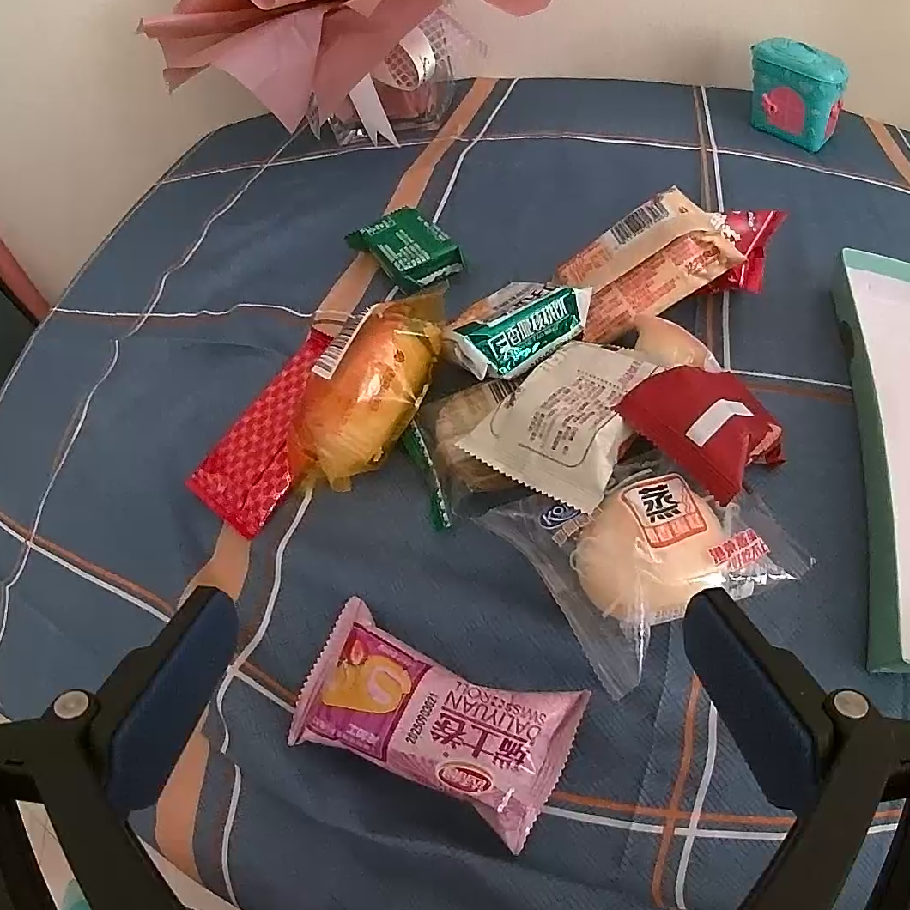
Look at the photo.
**how wide would u say the yellow-orange bun packet near [367, 387] is**
5 cm

**The yellow-orange bun packet near [367, 387], length end to end?
A: 9 cm
B: 14 cm
C: 22 cm
D: 6 cm**
A

